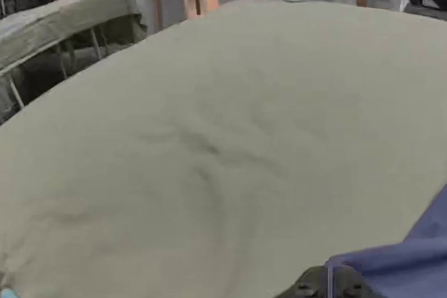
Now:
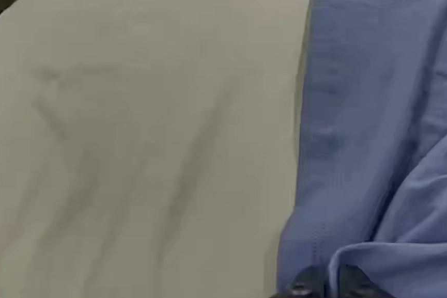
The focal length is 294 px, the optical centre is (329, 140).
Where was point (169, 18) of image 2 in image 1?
[325, 127]
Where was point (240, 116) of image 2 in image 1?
[407, 233]
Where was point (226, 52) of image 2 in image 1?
[386, 175]
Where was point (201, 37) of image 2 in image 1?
[361, 155]
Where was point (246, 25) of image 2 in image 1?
[396, 152]
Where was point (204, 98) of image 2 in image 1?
[376, 213]
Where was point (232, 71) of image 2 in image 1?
[394, 194]
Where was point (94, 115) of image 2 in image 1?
[273, 205]
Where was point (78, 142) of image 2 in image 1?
[260, 225]
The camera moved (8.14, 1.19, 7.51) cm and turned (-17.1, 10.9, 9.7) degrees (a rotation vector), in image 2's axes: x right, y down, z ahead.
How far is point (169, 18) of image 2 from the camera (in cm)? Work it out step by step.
Same point in image 1: (325, 127)
Lens distortion: too large to triangulate
Depth by eye ≈ 25.6 cm
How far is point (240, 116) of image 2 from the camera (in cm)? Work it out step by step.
Same point in image 1: (407, 233)
Lens distortion: too large to triangulate
Depth by eye ≈ 18.1 cm
